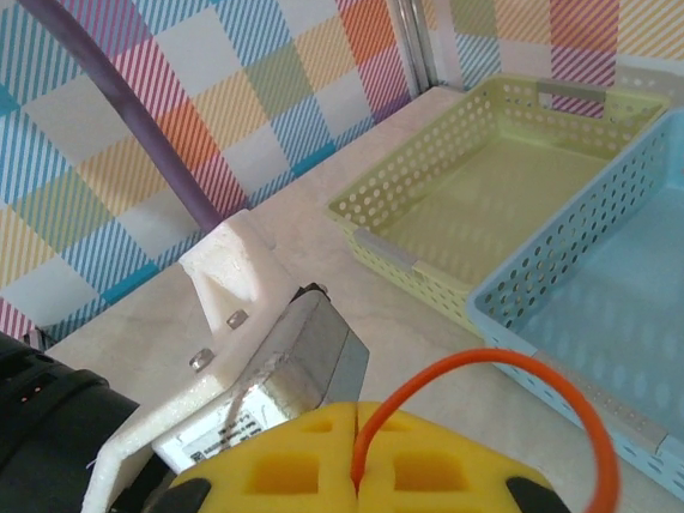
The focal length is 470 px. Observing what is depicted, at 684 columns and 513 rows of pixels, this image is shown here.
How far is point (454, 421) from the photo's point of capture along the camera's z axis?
1.220 ft

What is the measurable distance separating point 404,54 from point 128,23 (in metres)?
0.439

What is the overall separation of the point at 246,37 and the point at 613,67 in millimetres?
470

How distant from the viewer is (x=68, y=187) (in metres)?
0.607

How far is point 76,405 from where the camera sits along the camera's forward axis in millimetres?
155

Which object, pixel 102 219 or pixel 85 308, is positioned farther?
pixel 85 308

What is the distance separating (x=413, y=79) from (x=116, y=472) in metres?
0.816

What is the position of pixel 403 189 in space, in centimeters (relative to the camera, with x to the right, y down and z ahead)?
(7.2, -7.8, 54.9)

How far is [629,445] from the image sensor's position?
28.6cm

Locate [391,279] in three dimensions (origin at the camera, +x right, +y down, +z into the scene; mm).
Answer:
(51, 24, 490)

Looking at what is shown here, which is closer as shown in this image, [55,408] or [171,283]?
[55,408]

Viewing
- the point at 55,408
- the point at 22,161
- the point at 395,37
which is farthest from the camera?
the point at 395,37

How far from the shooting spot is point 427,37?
77.2cm

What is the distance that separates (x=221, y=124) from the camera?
0.680m

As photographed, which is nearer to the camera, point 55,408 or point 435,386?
point 55,408

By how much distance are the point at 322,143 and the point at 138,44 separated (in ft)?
1.027

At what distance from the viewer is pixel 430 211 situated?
0.552 m

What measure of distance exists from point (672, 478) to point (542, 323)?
14.8cm

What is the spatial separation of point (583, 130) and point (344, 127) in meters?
0.395

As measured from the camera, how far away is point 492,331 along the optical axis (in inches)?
12.55

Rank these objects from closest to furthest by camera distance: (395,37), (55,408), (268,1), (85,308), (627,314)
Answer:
1. (55,408)
2. (627,314)
3. (268,1)
4. (85,308)
5. (395,37)

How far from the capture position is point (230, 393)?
0.106 meters

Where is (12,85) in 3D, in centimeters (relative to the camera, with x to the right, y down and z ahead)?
(-37.2, -19.3, 52.9)
